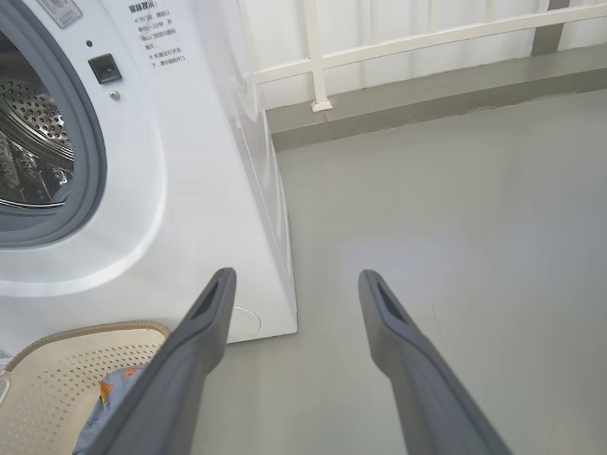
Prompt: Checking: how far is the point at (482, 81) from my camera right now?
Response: 91.8 centimeters.

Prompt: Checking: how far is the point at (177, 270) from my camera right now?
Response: 37.5 centimeters.

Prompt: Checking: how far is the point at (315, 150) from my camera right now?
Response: 94.5 centimeters.

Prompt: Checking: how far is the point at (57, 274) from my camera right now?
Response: 38.3 centimeters.

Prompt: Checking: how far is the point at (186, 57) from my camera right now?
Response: 23.1 centimeters.

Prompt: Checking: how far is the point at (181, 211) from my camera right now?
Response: 32.1 centimeters.

